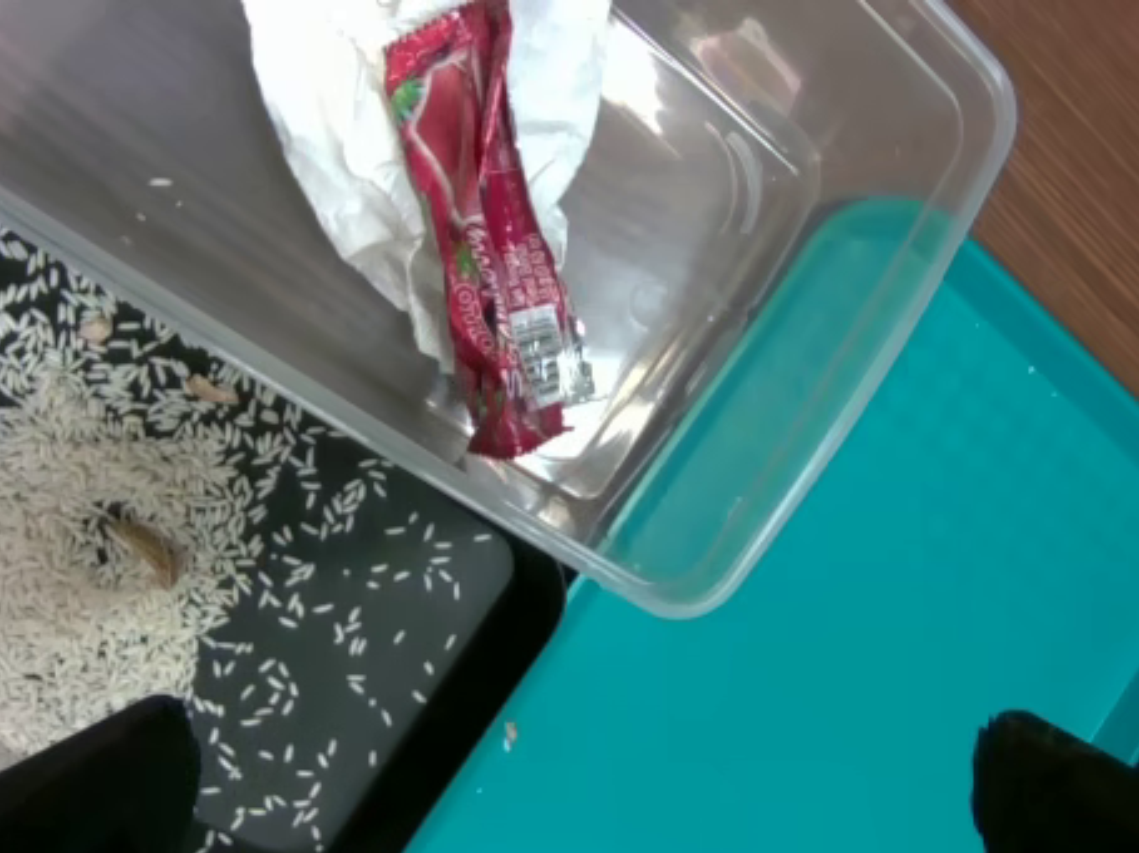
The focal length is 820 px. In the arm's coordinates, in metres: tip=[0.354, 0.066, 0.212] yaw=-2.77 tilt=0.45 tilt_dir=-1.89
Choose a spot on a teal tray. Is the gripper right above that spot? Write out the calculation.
Teal tray: pixel (1002, 568)
Where the gripper would land: (419, 478)
Gap right in the image ≈ 0.268 m
Gap up in the image ≈ -0.052 m
Image right, in the arm's axes = (cos(yaw), sin(yaw)) = (cos(-2.77), sin(-2.77)) = (-0.932, -0.363)
Image up, in the arm's axes = (-sin(yaw), cos(yaw)) = (0.363, -0.932)
Move = gap right × image right + gap up × image up = 0.268 × (-0.932, -0.363) + (-0.052) × (0.363, -0.932) = (-0.269, -0.049) m
Goal = tip + move = (0.354, 0.066) + (-0.269, -0.049) = (0.085, 0.017) m
Distance to move = √((-0.269)² + (-0.049)²) = 0.273 m
Lined up (within 0.02 m)? 0.273 ≥ 0.02, so no
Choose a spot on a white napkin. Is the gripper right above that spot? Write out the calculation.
White napkin: pixel (322, 38)
Where the gripper would land: (419, 478)
Gap right in the image ≈ -0.030 m
Gap up in the image ≈ 0.137 m
Image right, in the arm's axes = (cos(yaw), sin(yaw)) = (cos(-2.77), sin(-2.77)) = (-0.932, -0.363)
Image up, in the arm's axes = (-sin(yaw), cos(yaw)) = (0.363, -0.932)
Move = gap right × image right + gap up × image up = -0.030 × (-0.932, -0.363) + 0.137 × (0.363, -0.932) = (0.078, -0.117) m
Goal = tip + move = (0.354, 0.066) + (0.078, -0.117) = (0.432, -0.051) m
Distance to move = √(0.078² + (-0.117)²) = 0.141 m
Lined up (within 0.02 m)? 0.141 ≥ 0.02, so no
